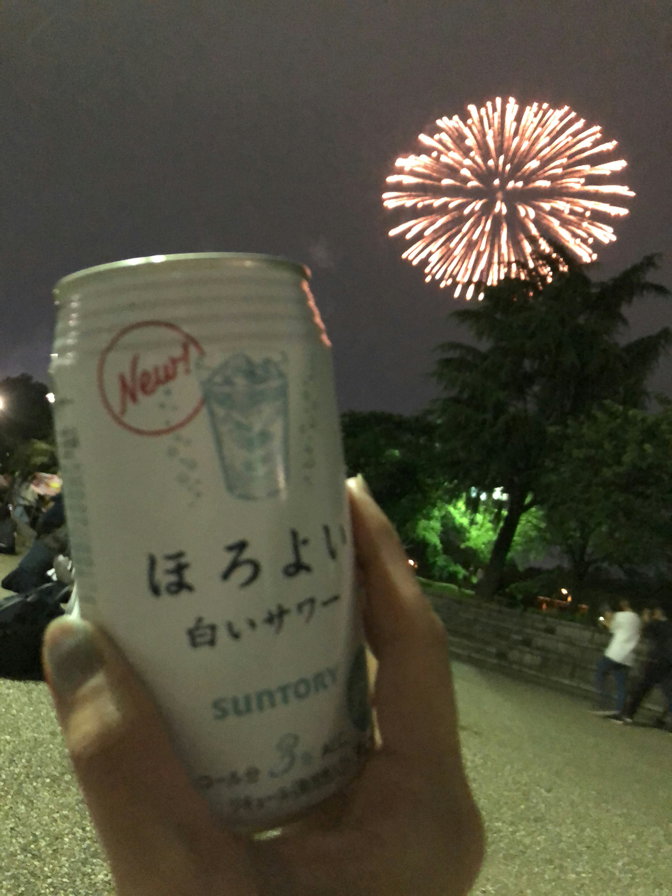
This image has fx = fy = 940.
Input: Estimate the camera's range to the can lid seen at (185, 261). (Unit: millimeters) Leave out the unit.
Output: 203
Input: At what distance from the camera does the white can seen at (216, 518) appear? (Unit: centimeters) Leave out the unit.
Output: 19.9
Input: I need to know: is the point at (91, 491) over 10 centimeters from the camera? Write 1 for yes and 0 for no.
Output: 1
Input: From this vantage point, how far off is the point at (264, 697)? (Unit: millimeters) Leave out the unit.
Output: 205
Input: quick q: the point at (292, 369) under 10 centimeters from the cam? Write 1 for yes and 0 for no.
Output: 0
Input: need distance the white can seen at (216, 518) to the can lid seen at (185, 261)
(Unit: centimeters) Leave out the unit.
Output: 5.6
